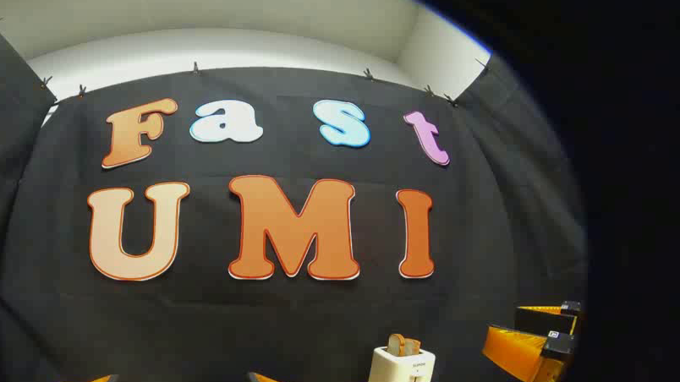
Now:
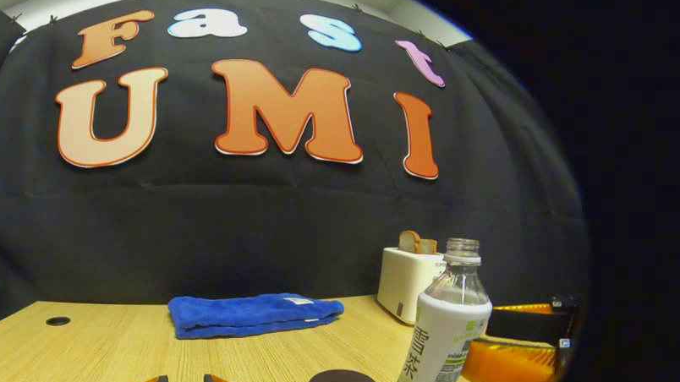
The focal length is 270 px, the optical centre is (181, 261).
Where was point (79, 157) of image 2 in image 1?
[110, 269]
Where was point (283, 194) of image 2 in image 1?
[285, 309]
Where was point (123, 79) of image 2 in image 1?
[149, 191]
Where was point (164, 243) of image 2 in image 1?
[180, 349]
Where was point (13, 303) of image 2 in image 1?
[42, 381]
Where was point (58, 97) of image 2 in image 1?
[90, 200]
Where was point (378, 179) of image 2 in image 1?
[373, 287]
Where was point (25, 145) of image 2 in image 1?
[60, 245]
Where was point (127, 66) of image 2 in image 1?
[152, 174]
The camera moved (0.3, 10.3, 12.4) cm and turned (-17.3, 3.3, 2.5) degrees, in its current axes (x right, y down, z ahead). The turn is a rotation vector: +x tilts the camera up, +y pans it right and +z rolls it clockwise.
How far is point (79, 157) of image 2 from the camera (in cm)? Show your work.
In image 1: (110, 269)
Lens distortion: too large to triangulate
Estimated depth ≈ 63.1 cm
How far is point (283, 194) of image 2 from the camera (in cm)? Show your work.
In image 1: (285, 309)
Lens distortion: too large to triangulate
Estimated depth ≈ 58.9 cm
